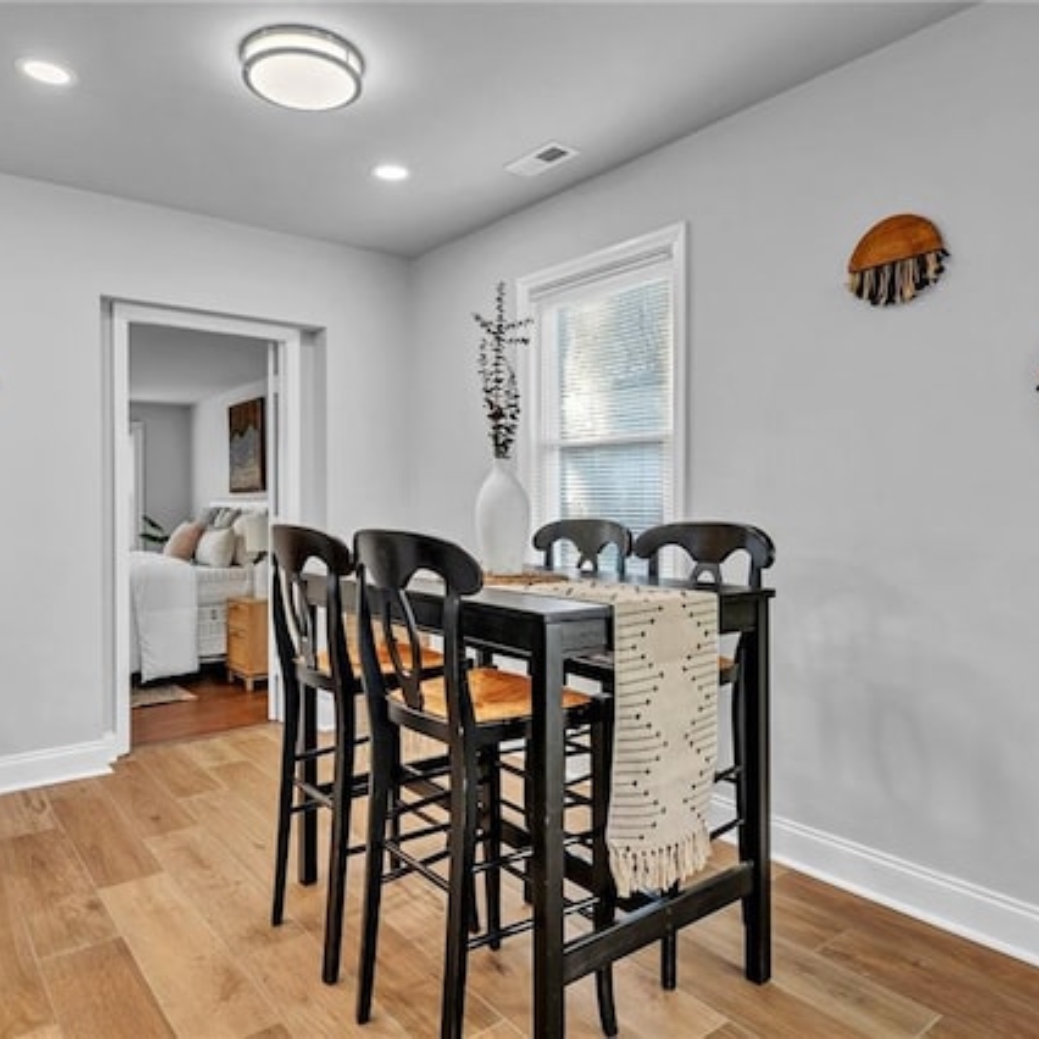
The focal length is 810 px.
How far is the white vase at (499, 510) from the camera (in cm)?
244.5
